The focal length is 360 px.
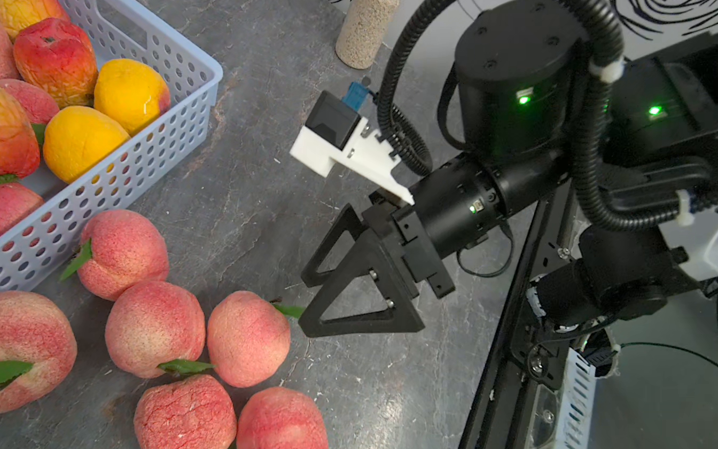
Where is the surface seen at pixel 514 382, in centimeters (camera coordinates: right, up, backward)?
(16.8, -16.6, -41.6)

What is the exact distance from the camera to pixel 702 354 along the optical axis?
58.2cm

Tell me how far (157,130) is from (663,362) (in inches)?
26.41

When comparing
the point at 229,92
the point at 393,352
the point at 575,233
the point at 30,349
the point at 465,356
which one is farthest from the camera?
the point at 575,233

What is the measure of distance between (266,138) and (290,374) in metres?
0.27

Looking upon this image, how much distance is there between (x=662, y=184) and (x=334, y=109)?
0.19m

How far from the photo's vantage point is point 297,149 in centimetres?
24.6

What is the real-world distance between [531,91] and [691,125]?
0.328 ft

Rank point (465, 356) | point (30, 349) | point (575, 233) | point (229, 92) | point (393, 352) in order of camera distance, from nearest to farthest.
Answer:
point (30, 349)
point (393, 352)
point (465, 356)
point (229, 92)
point (575, 233)

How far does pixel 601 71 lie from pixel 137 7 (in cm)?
38.3

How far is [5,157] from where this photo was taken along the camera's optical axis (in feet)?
0.74

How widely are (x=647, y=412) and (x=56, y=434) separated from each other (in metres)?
0.63

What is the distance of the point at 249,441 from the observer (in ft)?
0.74

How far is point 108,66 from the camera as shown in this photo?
319 mm

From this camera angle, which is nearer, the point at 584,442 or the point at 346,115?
the point at 346,115

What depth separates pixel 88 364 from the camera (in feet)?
0.80

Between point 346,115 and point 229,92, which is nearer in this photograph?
point 346,115

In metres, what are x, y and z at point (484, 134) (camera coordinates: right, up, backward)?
(0.070, 0.047, -0.231)

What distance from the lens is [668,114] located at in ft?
0.79

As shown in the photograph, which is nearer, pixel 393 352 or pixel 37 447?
pixel 37 447

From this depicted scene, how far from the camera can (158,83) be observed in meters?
0.34

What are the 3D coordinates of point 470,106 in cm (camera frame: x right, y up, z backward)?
(6.0, 6.1, -22.5)

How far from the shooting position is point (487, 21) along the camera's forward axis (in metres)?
0.23
